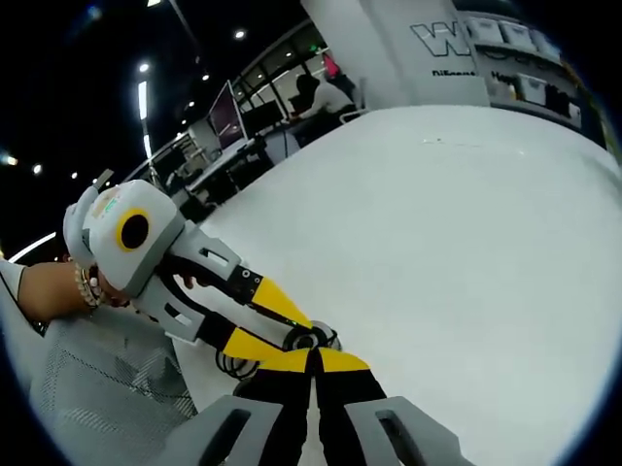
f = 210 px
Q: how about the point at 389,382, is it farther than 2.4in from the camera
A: yes
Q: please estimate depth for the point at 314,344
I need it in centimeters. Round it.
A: 13
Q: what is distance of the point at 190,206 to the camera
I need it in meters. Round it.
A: 3.10
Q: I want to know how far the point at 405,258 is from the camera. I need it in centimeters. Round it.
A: 18
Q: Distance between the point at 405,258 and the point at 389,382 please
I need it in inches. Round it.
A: 4
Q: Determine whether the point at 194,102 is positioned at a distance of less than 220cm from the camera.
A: no
